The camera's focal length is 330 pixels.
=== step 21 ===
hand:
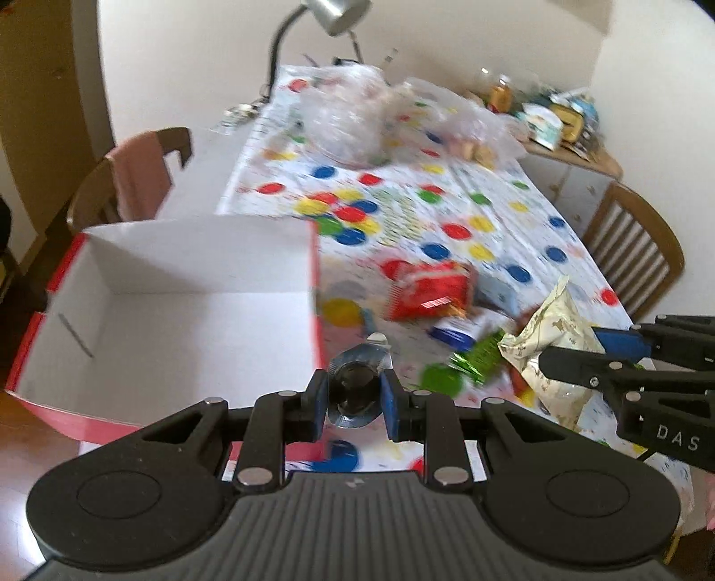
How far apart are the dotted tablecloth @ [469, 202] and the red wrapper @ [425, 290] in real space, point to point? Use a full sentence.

The distance separating the dotted tablecloth @ [469, 202] and the red wrapper @ [425, 290] is roughly 11.0 inches.

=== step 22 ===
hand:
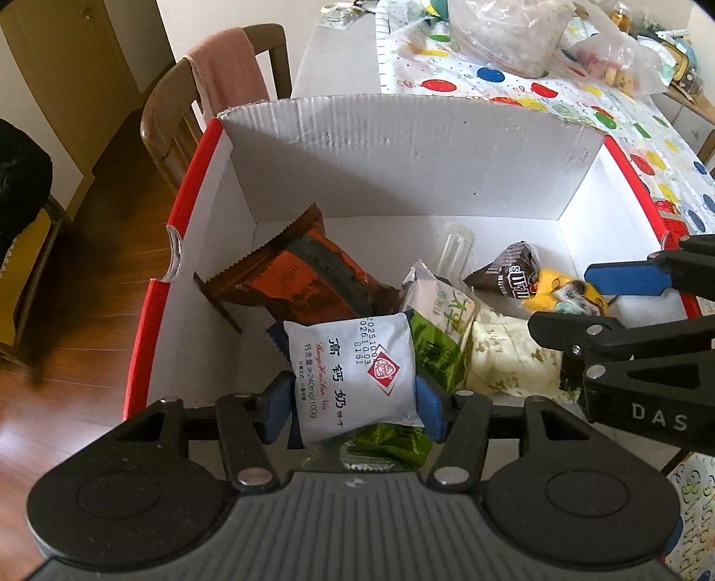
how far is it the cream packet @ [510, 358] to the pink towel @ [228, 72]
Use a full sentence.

distance from the cream packet @ [510, 358] to the pink towel @ [228, 72] is roughly 23.8 inches

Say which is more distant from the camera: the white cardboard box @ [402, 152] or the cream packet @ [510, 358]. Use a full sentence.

As for the white cardboard box @ [402, 152] and the cream packet @ [510, 358], the farther away is the white cardboard box.

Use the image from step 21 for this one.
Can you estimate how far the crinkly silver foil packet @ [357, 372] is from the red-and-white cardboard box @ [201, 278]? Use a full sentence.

In the real scene, the red-and-white cardboard box @ [201, 278] and the crinkly silver foil packet @ [357, 372] are separated by 10.7 inches, point to point.

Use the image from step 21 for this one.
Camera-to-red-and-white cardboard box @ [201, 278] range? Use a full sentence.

The red-and-white cardboard box @ [201, 278] lies at roughly 13.3 inches from the camera.

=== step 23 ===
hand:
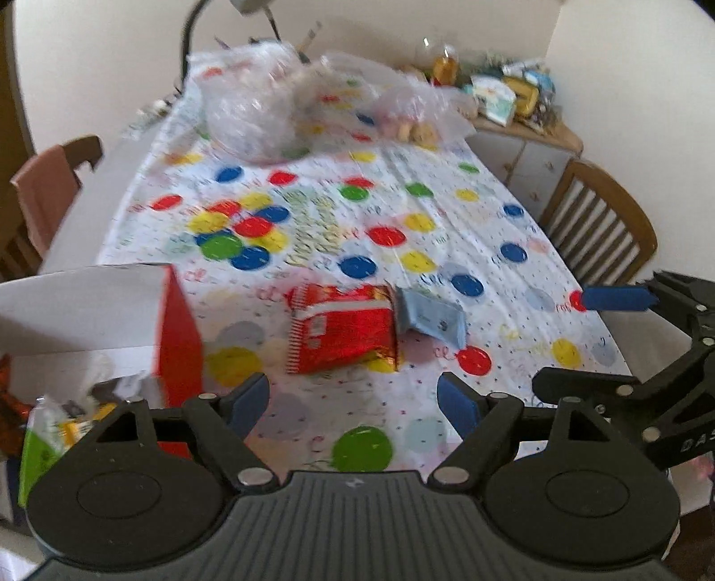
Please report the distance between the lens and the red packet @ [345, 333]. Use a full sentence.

The distance between the lens and the red packet @ [345, 333] is 10.9 inches.

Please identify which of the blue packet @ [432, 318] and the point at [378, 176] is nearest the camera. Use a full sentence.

Of the point at [378, 176] and the blue packet @ [432, 318], the one nearer the lens is the blue packet @ [432, 318].

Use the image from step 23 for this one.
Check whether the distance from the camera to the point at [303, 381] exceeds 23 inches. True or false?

False

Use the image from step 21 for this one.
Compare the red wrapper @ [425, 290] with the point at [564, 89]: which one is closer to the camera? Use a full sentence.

Out of the red wrapper @ [425, 290] and the point at [564, 89], closest to the camera is the red wrapper @ [425, 290].

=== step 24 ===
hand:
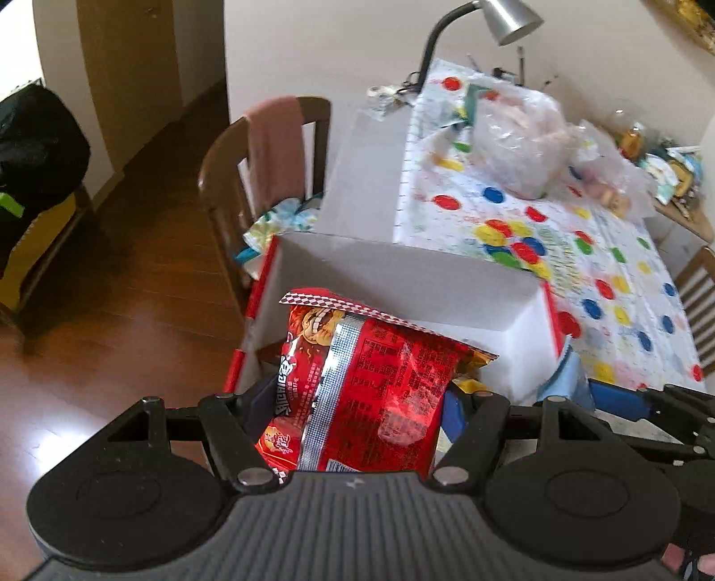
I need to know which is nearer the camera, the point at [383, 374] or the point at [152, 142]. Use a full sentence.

Between the point at [383, 374] and the point at [152, 142], the one more in the foreground is the point at [383, 374].

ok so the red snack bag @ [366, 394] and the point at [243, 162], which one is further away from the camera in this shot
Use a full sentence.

Of the two, the red snack bag @ [366, 394] and the point at [243, 162], the farther is the point at [243, 162].

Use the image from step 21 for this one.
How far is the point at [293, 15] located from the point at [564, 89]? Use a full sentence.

The point at [293, 15] and the point at [564, 89] are 38.6 inches apart.

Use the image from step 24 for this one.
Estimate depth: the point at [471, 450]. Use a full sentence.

The estimated depth of the point at [471, 450] from the camera is 2.7 inches.

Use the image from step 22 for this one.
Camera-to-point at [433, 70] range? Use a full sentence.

The depth at the point at [433, 70] is 14.6 inches.

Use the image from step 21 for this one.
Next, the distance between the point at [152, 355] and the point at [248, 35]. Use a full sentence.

Going straight from the point at [152, 355] to the point at [248, 35] covers 35.5 inches.

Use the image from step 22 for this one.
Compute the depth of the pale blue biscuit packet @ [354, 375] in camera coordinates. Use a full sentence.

The pale blue biscuit packet @ [354, 375] has a depth from the camera of 5.2 inches.

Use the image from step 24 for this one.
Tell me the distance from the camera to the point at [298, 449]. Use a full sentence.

The camera sees the point at [298, 449] at a depth of 4.6 inches.

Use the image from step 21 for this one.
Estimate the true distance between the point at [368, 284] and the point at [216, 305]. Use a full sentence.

Going straight from the point at [368, 284] to the point at [216, 305] covers 7.0 inches.

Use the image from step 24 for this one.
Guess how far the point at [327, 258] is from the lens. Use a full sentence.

The depth of the point at [327, 258] is 11.8 inches.

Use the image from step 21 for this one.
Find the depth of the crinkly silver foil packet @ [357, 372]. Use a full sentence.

The crinkly silver foil packet @ [357, 372] lies at roughly 5.1 inches from the camera.

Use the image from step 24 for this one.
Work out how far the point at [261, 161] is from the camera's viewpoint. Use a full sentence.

The estimated depth of the point at [261, 161] from the camera is 24.4 inches.

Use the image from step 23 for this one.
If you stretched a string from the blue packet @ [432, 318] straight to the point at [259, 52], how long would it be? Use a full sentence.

In the real scene, the blue packet @ [432, 318] and the point at [259, 52] are separated by 18.0 inches, point to point.

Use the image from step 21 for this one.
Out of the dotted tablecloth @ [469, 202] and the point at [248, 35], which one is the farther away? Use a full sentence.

As for the dotted tablecloth @ [469, 202] and the point at [248, 35], the farther away is the point at [248, 35].

